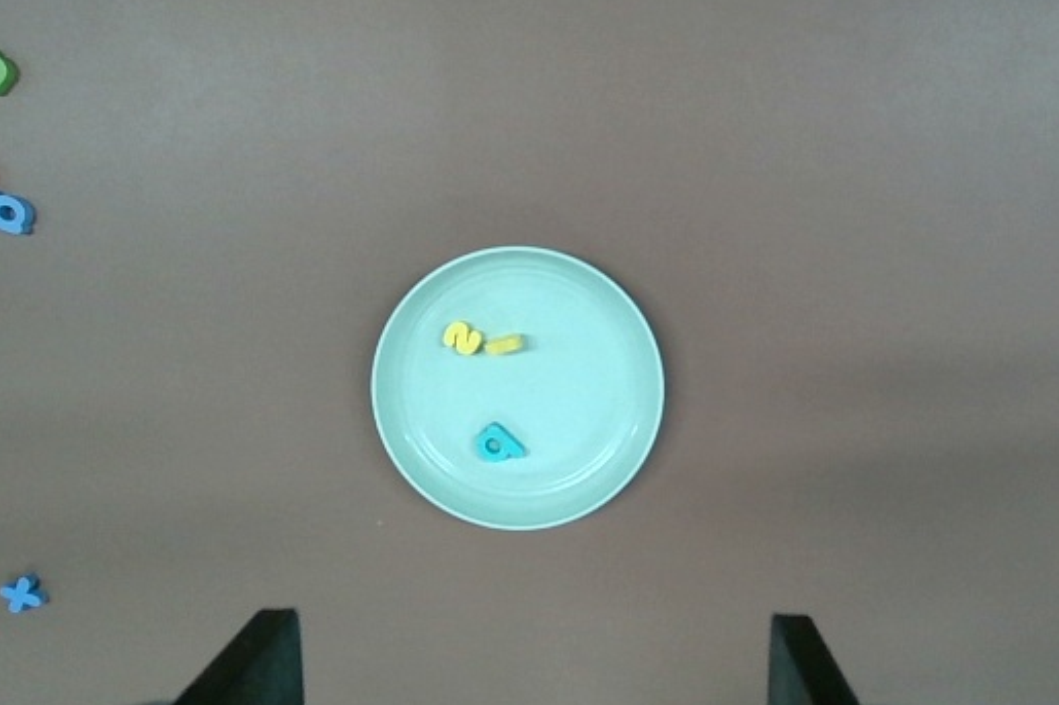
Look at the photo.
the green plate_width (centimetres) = 20.0
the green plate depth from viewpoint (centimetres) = 56.2
